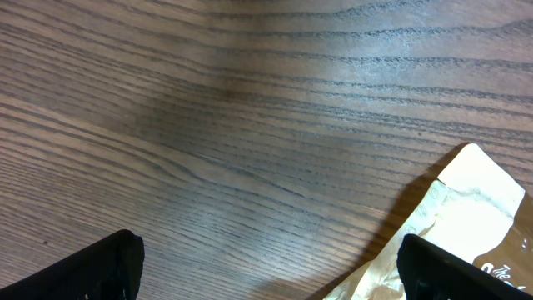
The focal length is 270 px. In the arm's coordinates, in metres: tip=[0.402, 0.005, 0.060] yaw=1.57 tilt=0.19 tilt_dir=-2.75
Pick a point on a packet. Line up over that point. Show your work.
Packet: at (461, 217)
Going straight down, the gripper lands at: (274, 177)
Gap right in the picture ~ 0.110 m
Gap up in the picture ~ -0.020 m
Picture right, in the arm's axes = (cos(yaw), sin(yaw)) = (cos(1.57), sin(1.57)) = (0.001, 1.000)
Picture up, in the arm's axes = (-sin(yaw), cos(yaw)) = (-1.000, 0.001)
Move = gap right * picture right + gap up * picture up = 0.110 * (0.001, 1.000) + (-0.020) * (-1.000, 0.001) = (0.020, 0.110) m
Goal = tip + move = (0.402, 0.005) + (0.020, 0.110) = (0.422, 0.115) m
Distance to move = sqrt(0.020**2 + 0.110**2) = 0.112 m
Already lined up (within 0.02 m)? 0.112 >= 0.02, so no
